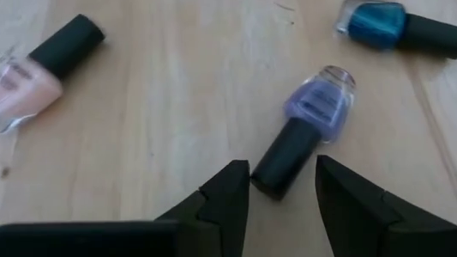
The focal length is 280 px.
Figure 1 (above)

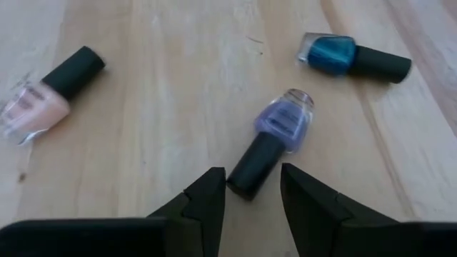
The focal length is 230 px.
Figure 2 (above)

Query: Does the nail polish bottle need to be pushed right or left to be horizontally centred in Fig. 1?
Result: right
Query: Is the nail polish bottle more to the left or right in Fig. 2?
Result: left
